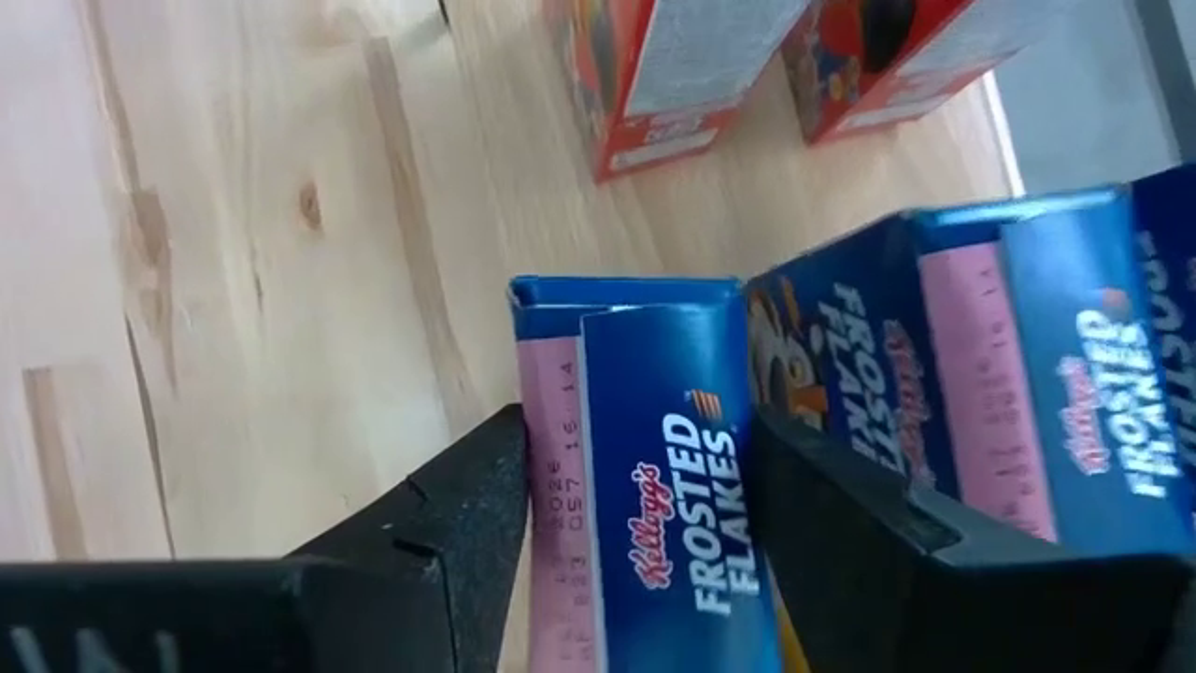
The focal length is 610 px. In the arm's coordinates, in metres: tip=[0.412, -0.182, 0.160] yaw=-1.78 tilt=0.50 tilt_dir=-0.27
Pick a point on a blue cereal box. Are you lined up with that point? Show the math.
Blue cereal box: at (649, 571)
Going straight down, the gripper lands at: (654, 436)
Gap right in the picture ≈ -0.003 m
Gap up in the picture ≈ -0.019 m
Picture right, in the arm's axes = (cos(yaw), sin(yaw)) = (cos(-1.78), sin(-1.78)) = (-0.208, -0.978)
Picture up, in the arm's axes = (-sin(yaw), cos(yaw)) = (0.978, -0.208)
Move = gap right * picture right + gap up * picture up = -0.003 * (-0.208, -0.978) + (-0.019) * (0.978, -0.208) = (-0.018, 0.007) m
Target = tip + move = (0.412, -0.182) + (-0.018, 0.007) = (0.394, -0.175) m
Distance to move = sqrt((-0.018)^2 + 0.007^2) = 0.019 m
Lined up (within 0.02 m)? 0.019 < 0.02, so yes
